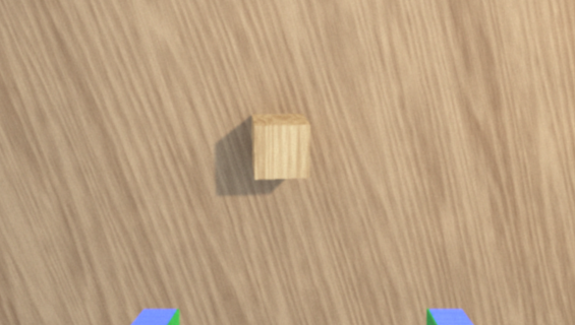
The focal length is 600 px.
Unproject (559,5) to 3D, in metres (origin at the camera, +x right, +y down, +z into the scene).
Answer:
(0.200, -0.116, 0.429)

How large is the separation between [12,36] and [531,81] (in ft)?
1.20

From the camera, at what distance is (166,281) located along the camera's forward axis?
457mm

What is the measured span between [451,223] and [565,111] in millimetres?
124

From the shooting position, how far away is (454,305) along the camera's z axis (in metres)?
0.49

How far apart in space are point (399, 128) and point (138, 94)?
7.39 inches

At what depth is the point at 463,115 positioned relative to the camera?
445 millimetres

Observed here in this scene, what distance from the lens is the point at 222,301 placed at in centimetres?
46.7

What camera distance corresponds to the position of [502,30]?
0.43 m

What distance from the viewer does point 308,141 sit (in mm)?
400

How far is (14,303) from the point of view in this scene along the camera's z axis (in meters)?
0.45

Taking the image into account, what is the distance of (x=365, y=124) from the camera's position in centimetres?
43.9

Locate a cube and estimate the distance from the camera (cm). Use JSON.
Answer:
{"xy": [281, 146], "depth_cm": 39.9}

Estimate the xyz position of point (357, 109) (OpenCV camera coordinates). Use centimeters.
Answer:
(5.1, -3.9, 43.5)
